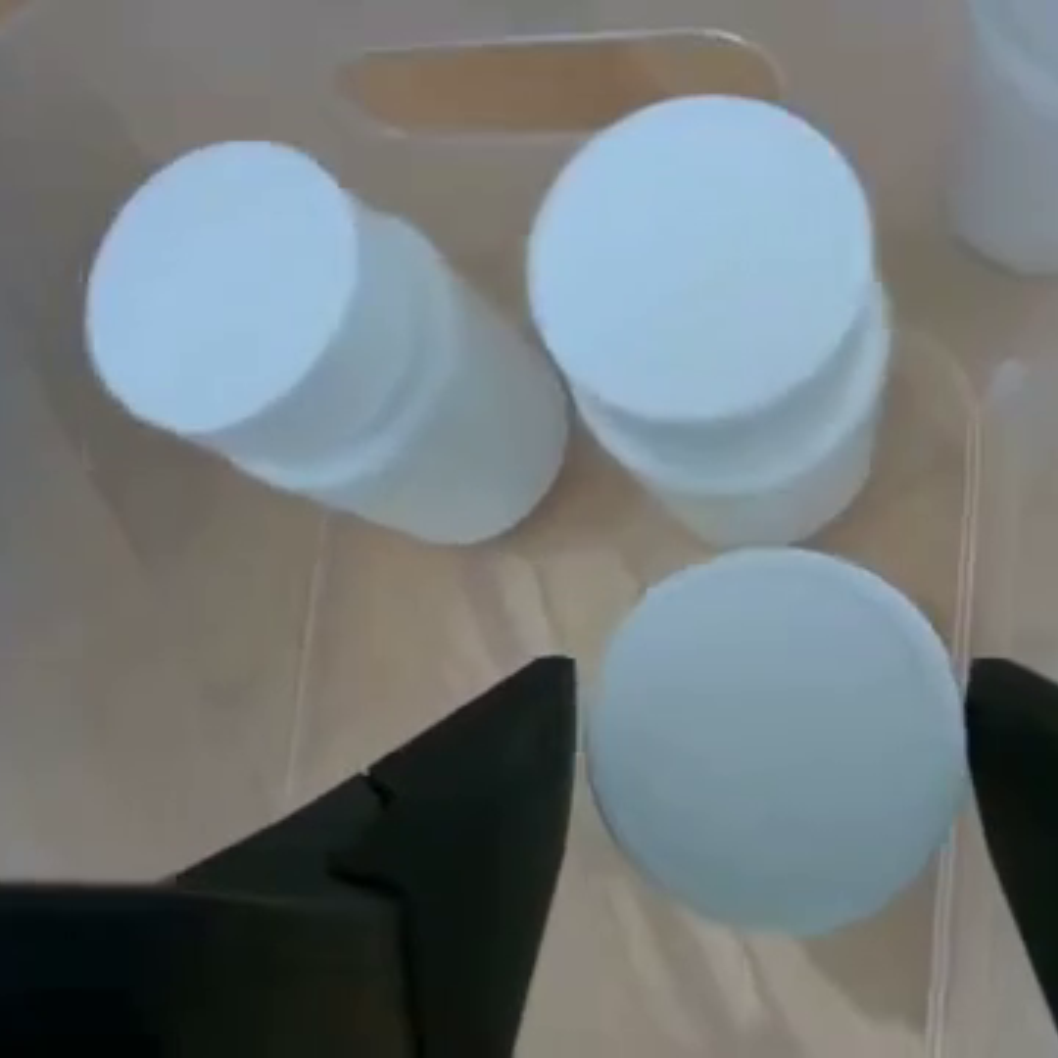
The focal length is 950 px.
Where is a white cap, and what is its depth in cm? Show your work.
Position in the image: (774, 721)
Edges: (777, 551), (777, 927)
Size in pixels = 927 - 551 = 376 px
Actual size: about 3.4 cm
Distance from the camera = focal length * actual size / size in pixels = 950 * 3.4 / 376 = 8.6 cm
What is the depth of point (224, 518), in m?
0.187
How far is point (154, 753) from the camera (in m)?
0.183
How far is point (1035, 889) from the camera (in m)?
0.087
